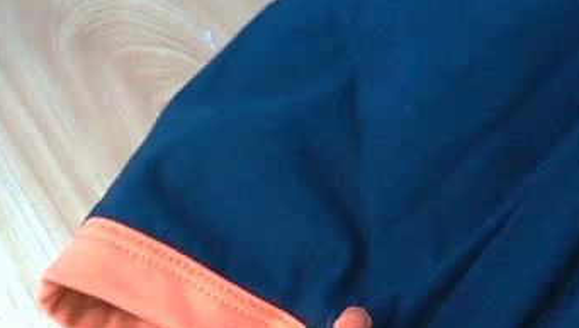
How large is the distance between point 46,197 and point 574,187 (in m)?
0.196

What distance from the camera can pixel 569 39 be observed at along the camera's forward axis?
0.202 metres

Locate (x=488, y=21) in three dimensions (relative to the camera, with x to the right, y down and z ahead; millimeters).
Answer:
(57, -40, 208)

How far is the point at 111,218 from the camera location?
7.20 inches

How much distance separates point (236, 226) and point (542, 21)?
4.10 inches

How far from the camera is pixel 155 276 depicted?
177 mm

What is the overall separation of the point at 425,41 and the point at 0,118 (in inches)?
6.70

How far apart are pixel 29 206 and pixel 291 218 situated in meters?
0.137

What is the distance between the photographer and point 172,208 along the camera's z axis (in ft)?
0.604

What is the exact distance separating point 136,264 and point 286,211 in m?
0.038

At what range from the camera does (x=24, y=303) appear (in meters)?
0.269

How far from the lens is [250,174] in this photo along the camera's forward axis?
18.7cm

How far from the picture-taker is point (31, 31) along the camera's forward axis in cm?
30.0

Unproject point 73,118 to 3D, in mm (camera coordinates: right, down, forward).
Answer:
(-78, -16, 284)

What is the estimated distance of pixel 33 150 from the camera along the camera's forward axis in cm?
28.5

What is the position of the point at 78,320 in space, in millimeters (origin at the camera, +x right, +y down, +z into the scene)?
(-53, 40, 189)

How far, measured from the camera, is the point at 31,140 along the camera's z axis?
0.287 meters
